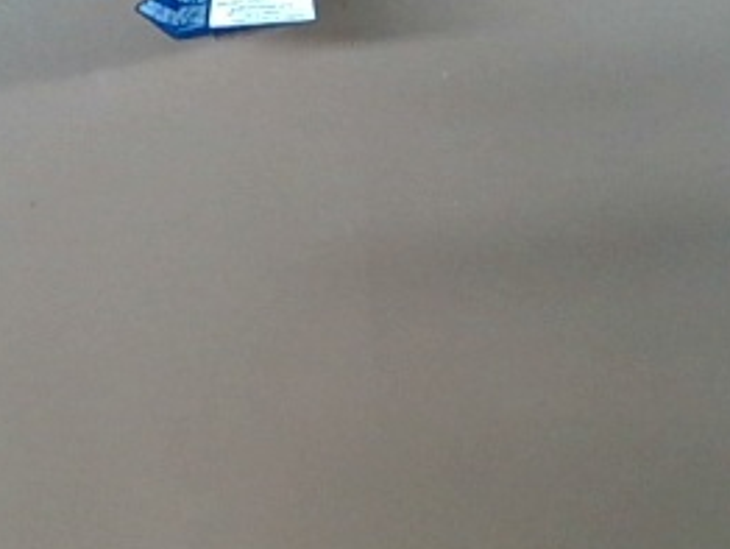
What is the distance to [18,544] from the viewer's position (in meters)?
0.652

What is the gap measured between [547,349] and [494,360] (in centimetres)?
3.1

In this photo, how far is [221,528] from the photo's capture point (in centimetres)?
66.3

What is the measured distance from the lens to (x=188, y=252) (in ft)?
2.026

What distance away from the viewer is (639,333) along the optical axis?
659mm

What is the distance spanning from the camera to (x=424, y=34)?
0.602m

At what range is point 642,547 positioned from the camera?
2.278 feet

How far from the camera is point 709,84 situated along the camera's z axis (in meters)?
0.626

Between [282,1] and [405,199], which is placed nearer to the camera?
[282,1]

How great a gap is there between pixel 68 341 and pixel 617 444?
1.088ft

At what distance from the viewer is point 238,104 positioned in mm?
599

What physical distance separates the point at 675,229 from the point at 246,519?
30.3cm

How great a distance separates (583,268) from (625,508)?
15.3cm

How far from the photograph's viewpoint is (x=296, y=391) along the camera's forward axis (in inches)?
25.44

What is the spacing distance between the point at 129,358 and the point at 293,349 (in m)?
0.097

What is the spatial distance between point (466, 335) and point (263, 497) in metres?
0.157

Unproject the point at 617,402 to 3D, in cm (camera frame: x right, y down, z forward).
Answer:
(14.5, 7.5, 66.8)

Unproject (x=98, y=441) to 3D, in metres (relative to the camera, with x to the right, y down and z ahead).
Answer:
(-0.161, 0.101, 0.641)

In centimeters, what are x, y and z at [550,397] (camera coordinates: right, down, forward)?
(10.6, 7.2, 66.3)
